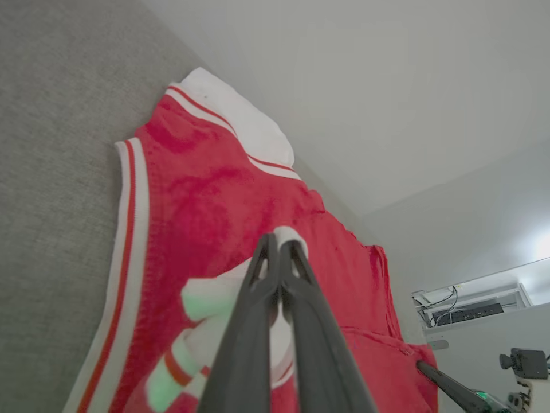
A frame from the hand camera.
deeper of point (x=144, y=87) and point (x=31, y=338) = Point (x=144, y=87)
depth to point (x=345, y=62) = 47 centimetres
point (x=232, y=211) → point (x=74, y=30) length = 16 centimetres
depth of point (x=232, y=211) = 22 centimetres
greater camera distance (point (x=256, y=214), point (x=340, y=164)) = Point (x=340, y=164)
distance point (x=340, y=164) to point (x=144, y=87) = 51 centimetres
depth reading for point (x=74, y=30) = 18 centimetres
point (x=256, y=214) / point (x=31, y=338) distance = 16 centimetres
